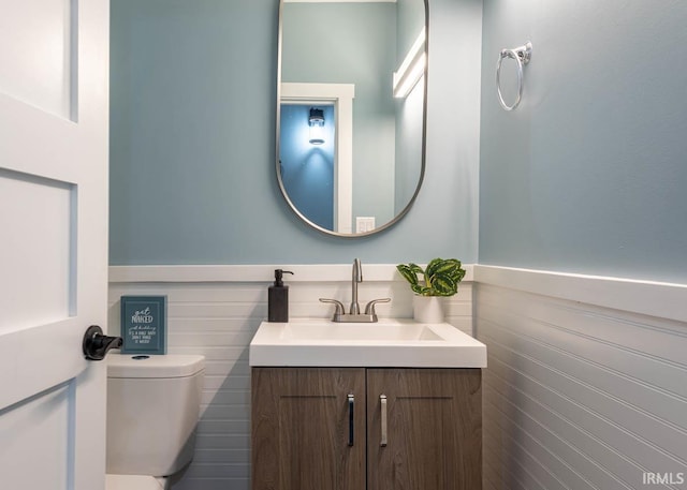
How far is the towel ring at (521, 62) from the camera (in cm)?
125.3
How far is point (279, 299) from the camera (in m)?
1.49
